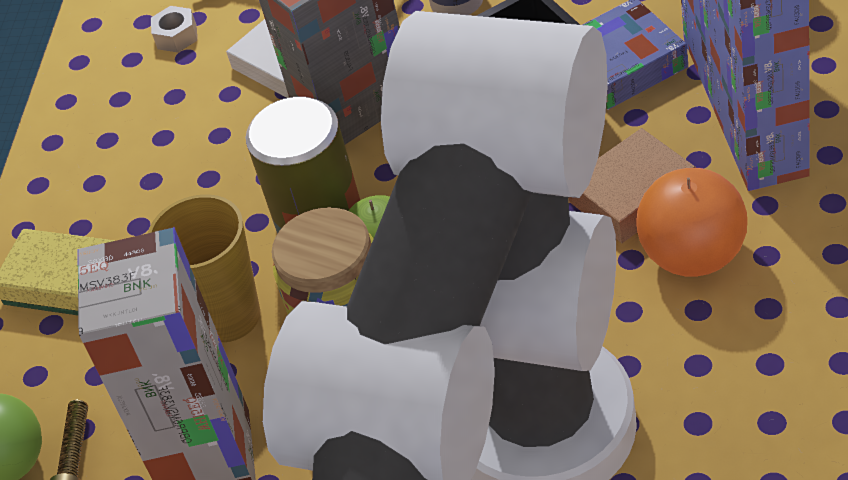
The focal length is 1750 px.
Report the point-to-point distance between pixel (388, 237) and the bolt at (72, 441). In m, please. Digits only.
0.40
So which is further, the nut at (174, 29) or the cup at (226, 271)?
nut
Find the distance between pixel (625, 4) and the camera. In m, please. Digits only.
1.52
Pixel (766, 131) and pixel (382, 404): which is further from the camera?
pixel (766, 131)
